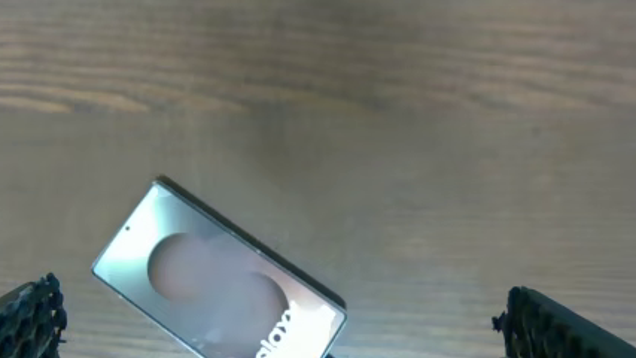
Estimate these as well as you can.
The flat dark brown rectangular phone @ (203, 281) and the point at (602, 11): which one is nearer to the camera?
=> The flat dark brown rectangular phone @ (203, 281), by the look of it.
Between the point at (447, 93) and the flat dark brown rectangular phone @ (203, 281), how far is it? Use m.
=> 0.224 m
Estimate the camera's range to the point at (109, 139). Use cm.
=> It's roughly 34.9 cm from the lens.
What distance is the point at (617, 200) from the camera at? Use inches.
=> Its depth is about 14.2 in.
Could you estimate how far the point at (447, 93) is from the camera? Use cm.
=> I'd say 36.9 cm.
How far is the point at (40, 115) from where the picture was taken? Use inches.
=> It's about 13.8 in away.
